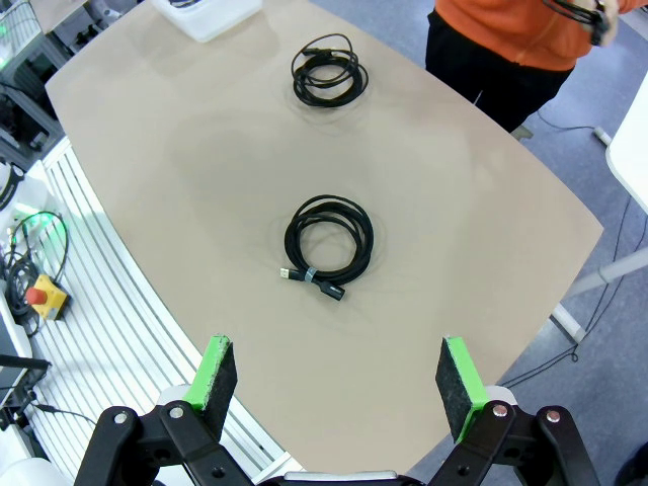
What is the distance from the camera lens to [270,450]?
58.5cm

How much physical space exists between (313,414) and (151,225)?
392mm

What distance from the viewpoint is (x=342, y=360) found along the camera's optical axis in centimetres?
48.4

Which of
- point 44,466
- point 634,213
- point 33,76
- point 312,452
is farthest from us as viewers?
point 33,76

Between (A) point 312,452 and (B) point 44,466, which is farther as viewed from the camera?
(B) point 44,466

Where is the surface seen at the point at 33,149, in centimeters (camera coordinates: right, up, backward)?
(-172.3, 59.9, -164.3)

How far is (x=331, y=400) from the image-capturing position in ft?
1.543

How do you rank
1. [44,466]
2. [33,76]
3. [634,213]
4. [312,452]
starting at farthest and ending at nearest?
1. [33,76]
2. [634,213]
3. [44,466]
4. [312,452]

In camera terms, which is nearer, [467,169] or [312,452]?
[312,452]

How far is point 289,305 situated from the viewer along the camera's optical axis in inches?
20.15

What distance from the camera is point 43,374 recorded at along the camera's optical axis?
64.8cm

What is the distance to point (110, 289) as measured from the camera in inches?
27.58

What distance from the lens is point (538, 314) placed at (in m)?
0.474

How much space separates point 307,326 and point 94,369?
51.4 cm

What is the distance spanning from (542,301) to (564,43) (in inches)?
18.62

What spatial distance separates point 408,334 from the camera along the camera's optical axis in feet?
1.594

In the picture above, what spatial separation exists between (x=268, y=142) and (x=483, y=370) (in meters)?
0.481

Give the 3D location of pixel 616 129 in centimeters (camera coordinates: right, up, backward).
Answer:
(156.6, 65.5, -147.5)

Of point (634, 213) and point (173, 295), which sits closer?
point (173, 295)

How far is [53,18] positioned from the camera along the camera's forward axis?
111.8cm

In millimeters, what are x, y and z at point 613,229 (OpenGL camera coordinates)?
(1331, 99, -1346)

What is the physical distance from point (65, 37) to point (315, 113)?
9.372 ft

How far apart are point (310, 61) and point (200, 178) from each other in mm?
293
